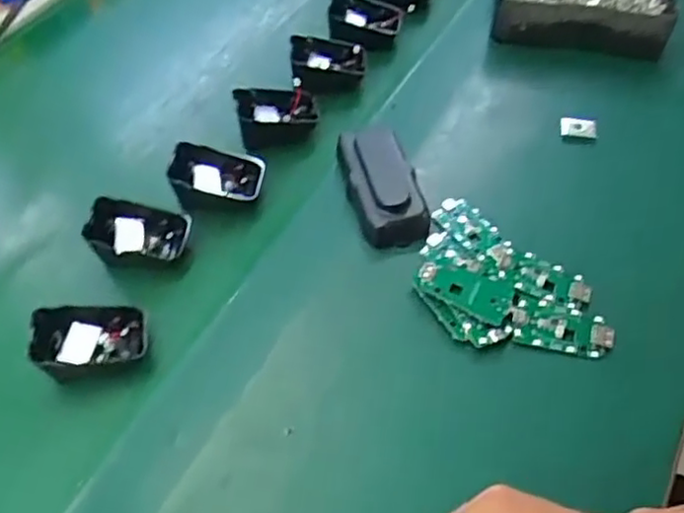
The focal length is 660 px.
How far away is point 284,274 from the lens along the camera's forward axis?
0.486 meters

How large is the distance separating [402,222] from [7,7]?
55.2 cm

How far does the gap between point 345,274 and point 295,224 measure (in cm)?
6.9

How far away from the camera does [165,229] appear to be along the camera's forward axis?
1.620 feet

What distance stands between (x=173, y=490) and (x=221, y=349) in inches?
3.87

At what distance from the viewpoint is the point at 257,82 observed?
2.093ft

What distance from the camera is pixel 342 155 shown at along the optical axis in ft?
1.699

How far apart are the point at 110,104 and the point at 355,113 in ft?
1.097

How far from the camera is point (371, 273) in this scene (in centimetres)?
47.6

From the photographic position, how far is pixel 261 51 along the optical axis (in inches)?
25.68

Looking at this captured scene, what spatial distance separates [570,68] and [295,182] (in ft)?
0.924

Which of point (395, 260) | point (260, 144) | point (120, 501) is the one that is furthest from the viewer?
point (260, 144)

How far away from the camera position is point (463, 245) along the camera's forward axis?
48.3 cm

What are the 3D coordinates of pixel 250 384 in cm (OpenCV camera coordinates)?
(-6.0, 8.4, 43.5)

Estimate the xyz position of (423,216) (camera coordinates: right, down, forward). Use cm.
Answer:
(6.0, -2.9, 48.0)

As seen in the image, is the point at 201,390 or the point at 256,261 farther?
the point at 256,261

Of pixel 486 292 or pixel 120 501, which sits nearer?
pixel 120 501

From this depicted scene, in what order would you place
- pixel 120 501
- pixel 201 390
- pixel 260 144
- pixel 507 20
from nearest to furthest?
pixel 120 501 → pixel 201 390 → pixel 260 144 → pixel 507 20

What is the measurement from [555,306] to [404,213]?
0.123 metres

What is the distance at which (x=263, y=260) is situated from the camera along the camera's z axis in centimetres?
50.1

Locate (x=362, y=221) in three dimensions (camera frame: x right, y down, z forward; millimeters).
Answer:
(16, -26, 494)

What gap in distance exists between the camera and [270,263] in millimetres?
497

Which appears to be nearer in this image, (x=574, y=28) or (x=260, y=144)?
(x=260, y=144)
